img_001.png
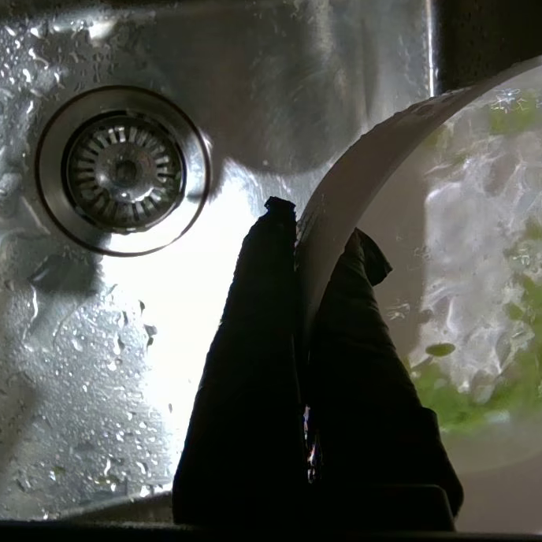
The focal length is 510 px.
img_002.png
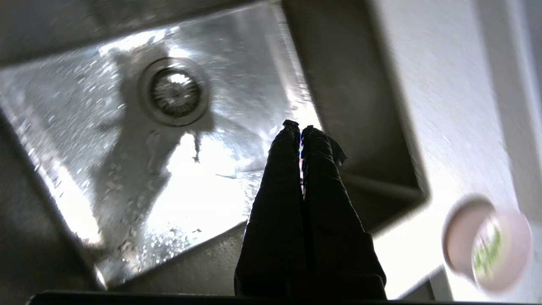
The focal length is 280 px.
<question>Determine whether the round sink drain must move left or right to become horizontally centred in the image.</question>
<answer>Right</answer>
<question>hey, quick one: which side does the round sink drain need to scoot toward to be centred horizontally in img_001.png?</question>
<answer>Right</answer>
